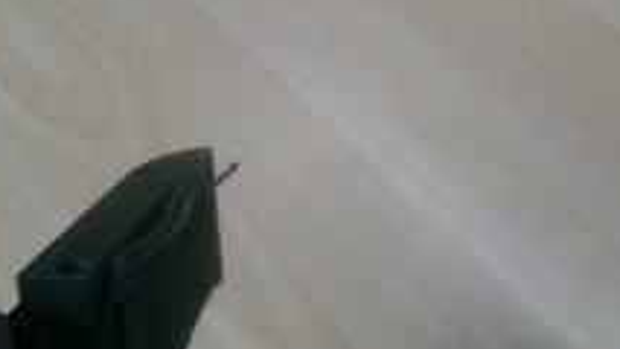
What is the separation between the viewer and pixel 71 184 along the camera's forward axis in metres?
0.181

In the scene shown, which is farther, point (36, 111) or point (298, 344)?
point (36, 111)

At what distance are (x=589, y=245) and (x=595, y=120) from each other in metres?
0.036

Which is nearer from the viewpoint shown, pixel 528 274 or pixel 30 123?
pixel 528 274

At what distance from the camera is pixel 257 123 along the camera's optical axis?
17.8 cm

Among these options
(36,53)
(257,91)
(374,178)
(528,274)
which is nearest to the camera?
(528,274)

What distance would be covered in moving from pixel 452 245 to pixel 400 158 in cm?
2.8

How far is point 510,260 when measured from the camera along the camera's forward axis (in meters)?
0.146

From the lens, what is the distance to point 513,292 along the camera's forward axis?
0.466 ft

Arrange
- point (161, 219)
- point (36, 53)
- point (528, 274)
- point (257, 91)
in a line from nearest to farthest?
point (161, 219), point (528, 274), point (257, 91), point (36, 53)

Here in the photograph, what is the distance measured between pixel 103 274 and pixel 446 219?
0.101 metres

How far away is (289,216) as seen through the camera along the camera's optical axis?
6.40 inches

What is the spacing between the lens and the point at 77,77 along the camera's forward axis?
20.0cm

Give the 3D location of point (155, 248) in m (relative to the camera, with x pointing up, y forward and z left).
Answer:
(-0.008, 0.075, 0.017)

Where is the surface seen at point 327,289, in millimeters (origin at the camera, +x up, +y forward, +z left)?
(-27, 152, -5)

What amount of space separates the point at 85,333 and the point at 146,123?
0.124 metres

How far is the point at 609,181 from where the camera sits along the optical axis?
0.150 metres

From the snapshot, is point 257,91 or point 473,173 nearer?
point 473,173

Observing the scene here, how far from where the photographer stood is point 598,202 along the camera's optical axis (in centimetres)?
14.8

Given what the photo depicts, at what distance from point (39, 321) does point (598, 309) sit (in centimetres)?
11.5

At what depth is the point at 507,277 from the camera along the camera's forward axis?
144 mm

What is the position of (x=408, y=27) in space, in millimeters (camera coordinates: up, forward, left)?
(44, 186, -30)

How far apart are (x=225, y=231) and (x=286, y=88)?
0.045 metres
